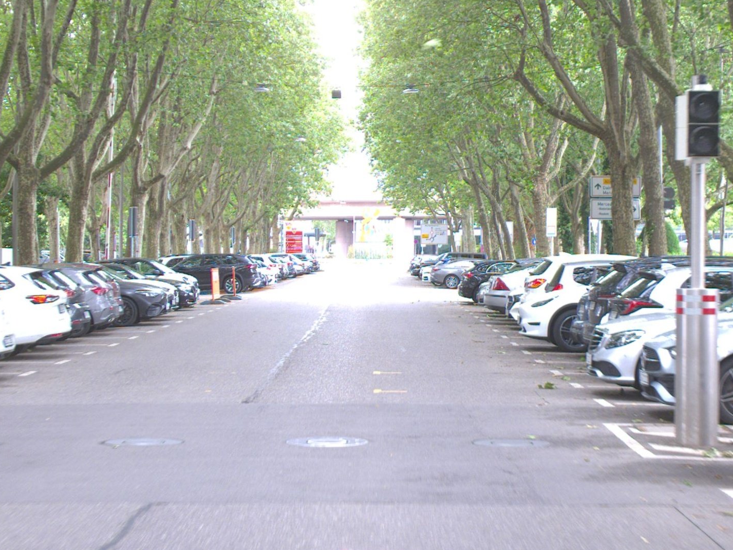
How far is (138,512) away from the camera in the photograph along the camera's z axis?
1043 centimetres

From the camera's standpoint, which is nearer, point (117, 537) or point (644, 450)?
point (117, 537)

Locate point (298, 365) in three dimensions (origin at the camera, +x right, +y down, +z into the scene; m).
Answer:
(-0.96, 1.26, 24.74)

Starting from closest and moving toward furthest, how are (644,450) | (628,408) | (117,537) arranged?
(117,537) → (644,450) → (628,408)

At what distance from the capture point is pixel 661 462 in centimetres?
1331

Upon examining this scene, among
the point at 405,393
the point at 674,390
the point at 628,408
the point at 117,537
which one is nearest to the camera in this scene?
the point at 117,537

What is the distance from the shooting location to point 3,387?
20689 millimetres

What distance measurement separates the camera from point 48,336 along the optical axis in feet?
87.4

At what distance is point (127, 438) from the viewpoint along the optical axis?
15.1 m

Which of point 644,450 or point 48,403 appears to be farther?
point 48,403

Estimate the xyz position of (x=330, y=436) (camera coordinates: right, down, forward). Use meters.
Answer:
(-0.31, 1.37, 15.03)

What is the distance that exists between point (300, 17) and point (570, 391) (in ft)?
167

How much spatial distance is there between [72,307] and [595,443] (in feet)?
46.1

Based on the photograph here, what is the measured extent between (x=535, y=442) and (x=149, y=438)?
3.25 meters

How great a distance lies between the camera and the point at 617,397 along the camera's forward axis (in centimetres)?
1968

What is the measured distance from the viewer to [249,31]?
6482 centimetres

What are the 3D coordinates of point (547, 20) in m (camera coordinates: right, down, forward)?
(6.31, -8.78, 61.19)

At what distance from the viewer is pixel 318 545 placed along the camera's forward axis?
9227mm

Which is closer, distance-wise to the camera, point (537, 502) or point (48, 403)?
point (537, 502)

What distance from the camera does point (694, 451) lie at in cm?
1423

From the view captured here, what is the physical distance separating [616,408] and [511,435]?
2.98 m

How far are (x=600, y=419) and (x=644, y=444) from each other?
2013mm

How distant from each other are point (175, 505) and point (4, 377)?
12.4m
